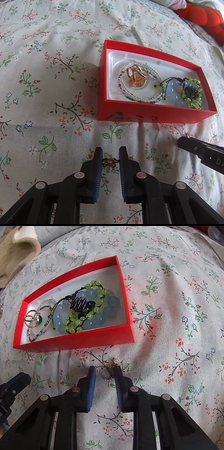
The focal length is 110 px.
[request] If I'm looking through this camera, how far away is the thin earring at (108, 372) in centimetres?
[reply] About 12.1 cm from the camera.
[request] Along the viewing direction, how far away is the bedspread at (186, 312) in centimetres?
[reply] It's 11.3 cm away.
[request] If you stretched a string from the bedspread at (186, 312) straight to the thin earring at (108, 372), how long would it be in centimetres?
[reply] About 12.9 cm apart.
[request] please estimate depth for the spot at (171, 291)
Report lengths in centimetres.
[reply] 12.8 cm or so.
